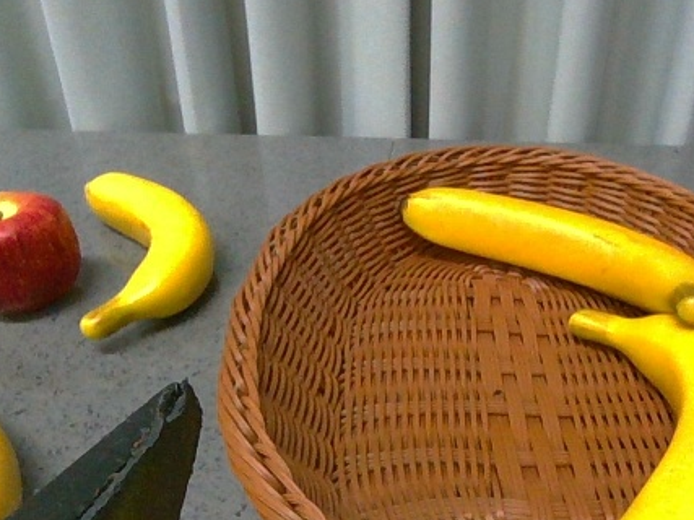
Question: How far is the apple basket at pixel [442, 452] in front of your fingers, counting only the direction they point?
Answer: Estimated 0.122 metres.

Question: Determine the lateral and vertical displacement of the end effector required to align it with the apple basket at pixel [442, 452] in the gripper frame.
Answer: Shift 0.016 metres to the right and 0.147 metres down.

